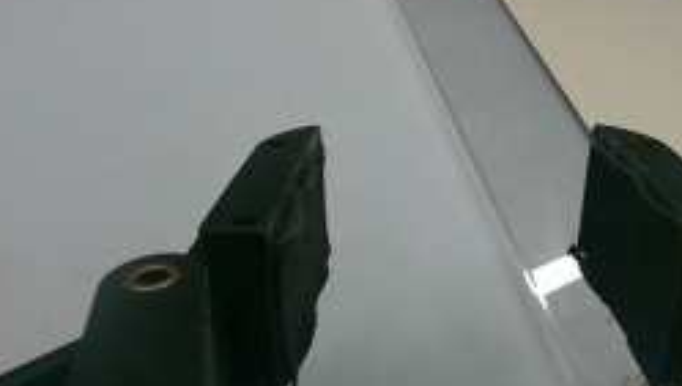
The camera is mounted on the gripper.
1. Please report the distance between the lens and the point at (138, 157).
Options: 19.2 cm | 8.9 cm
19.2 cm
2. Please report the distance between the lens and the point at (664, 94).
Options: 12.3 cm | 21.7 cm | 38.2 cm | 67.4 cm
21.7 cm
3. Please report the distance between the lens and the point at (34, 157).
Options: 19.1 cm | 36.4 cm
19.1 cm
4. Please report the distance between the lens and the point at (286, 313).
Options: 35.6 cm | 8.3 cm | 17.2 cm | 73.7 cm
8.3 cm
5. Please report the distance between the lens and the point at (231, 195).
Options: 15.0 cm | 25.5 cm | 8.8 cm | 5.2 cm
8.8 cm
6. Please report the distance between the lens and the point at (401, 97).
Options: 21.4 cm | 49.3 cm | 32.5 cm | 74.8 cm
21.4 cm
